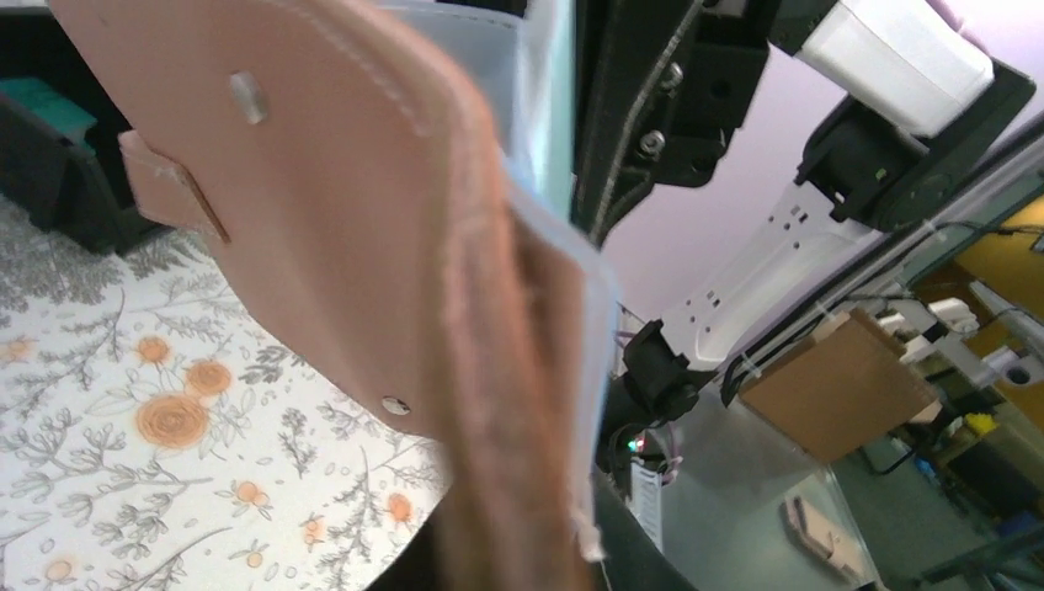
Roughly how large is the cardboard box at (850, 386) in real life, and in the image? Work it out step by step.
Physical size ≈ 24.0 cm
Opposite edges: (786, 435), (903, 348)
Size in pixels = √((903 - 786)² + (435 - 348)²) = 146 px
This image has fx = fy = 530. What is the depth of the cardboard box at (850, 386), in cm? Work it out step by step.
Depth = focal length × physical size / size in pixels = 530 × 24.0 / 146 = 87.1 cm
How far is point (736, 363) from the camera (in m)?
0.897
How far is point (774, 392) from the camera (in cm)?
92.0
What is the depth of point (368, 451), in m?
0.411
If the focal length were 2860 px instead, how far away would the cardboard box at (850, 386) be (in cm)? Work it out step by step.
Depth = focal length × physical size / size in pixels = 2860 × 24.0 / 146 = 470.1 cm
